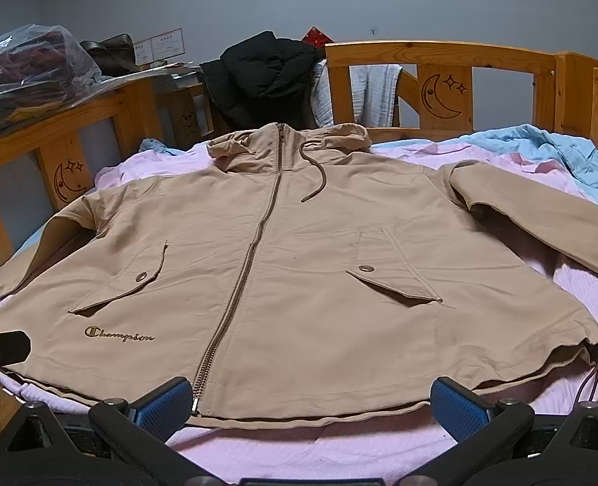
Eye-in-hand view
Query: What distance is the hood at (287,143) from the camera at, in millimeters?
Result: 646 millimeters.
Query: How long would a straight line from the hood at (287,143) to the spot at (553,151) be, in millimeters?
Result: roughly 514 millimeters
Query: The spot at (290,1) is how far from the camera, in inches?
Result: It's roughly 82.1 inches from the lens.
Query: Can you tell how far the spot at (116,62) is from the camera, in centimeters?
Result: Looks like 79.4 centimeters.
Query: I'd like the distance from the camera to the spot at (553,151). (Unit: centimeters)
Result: Somewhere near 57.7 centimeters.
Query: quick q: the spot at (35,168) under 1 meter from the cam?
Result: Yes.
